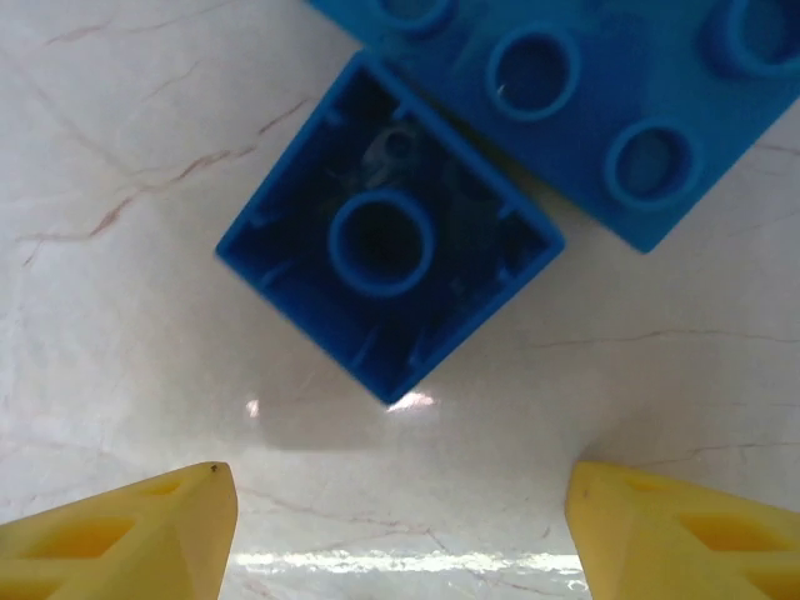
**If the longer blue lego at (x=629, y=100) slid into the small blue hard-plastic lego brick at (x=381, y=234), which way would the small blue hard-plastic lego brick at (x=381, y=234) get knocked from the camera's view, left or right?**
Left.

**Taking min over x of the image's centre point and the longer blue lego at (x=629, y=100), which would be picked, the centre or the object?**
The centre.

